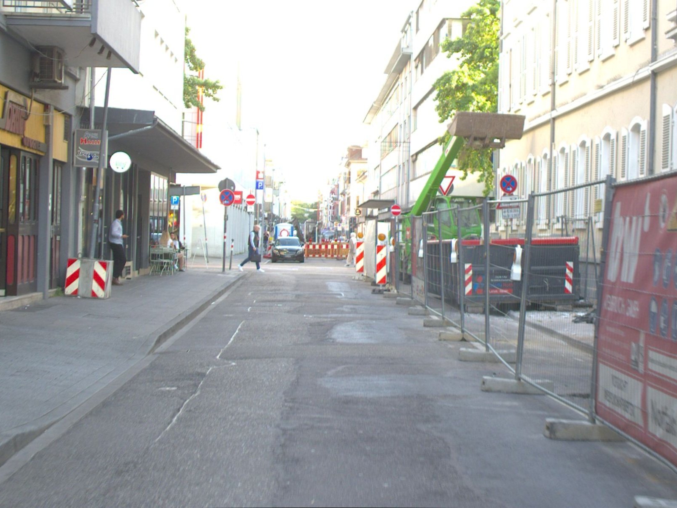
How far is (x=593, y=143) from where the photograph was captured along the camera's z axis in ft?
121

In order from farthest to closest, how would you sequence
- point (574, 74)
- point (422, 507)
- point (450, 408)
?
point (574, 74) → point (450, 408) → point (422, 507)

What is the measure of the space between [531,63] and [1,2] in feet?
95.7

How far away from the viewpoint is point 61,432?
1126 centimetres

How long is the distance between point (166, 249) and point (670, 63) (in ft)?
62.8

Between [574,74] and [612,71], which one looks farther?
[574,74]

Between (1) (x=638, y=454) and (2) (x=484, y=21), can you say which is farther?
(2) (x=484, y=21)

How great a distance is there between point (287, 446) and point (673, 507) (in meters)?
3.39

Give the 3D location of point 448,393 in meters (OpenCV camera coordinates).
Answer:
(1.05, 1.33, 13.87)

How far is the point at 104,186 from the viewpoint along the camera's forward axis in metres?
31.6

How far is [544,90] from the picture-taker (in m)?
45.3

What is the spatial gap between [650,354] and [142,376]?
7.41m

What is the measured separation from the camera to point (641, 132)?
3109 centimetres

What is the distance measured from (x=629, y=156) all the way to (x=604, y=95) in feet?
10.6

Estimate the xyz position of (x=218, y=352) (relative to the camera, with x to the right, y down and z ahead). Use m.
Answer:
(-1.55, 1.26, 18.73)

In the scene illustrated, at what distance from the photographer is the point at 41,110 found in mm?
24680

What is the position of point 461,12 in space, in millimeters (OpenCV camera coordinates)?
(6414, -12426, 75320)

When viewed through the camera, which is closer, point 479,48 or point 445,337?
point 445,337

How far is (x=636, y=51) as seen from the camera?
1260 inches

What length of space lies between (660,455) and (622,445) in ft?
1.24

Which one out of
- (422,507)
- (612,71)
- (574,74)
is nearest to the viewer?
(422,507)

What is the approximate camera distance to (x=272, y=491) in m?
8.45

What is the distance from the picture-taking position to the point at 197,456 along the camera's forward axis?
9.69m
